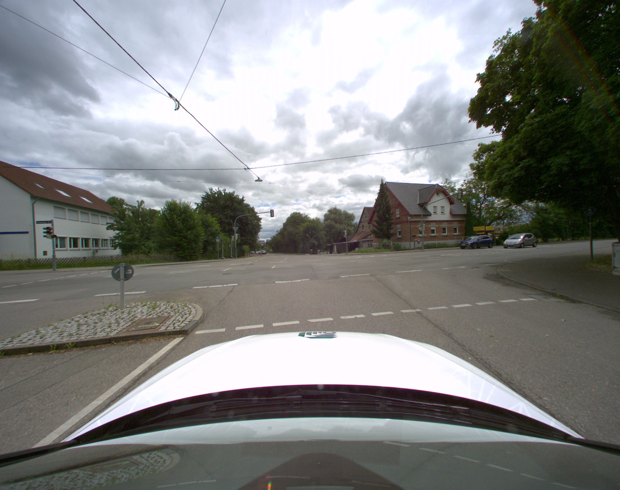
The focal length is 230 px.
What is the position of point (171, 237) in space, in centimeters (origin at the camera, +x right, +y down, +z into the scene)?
(-1556, -70, 2536)

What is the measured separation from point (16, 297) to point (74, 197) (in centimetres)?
3126

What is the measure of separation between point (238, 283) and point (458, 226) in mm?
35608

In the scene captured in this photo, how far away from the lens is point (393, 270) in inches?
463

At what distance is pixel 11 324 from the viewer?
5.00 meters

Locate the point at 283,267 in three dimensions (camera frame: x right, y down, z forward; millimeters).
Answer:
(-1959, 1505, 14589)

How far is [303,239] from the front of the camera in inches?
2139

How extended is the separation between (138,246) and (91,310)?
97.9 ft

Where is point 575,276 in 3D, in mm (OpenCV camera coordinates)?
(8881, 1098, 7891)

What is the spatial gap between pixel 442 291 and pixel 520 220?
162 feet

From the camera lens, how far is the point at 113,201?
6356cm

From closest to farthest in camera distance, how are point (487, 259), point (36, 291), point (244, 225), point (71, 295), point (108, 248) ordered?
point (71, 295), point (36, 291), point (487, 259), point (108, 248), point (244, 225)

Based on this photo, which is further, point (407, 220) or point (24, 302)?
point (407, 220)

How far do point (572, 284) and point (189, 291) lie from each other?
1201 centimetres

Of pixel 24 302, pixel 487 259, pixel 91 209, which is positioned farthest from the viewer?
pixel 91 209

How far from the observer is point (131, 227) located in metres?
29.8

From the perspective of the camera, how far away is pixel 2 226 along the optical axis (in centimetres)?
2181

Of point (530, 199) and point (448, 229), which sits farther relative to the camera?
point (448, 229)

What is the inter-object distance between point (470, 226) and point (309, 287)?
115ft

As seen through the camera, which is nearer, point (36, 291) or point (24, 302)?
point (24, 302)

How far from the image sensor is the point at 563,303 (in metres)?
5.43

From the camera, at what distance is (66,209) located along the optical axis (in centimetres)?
2693

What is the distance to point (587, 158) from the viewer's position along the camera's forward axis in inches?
277
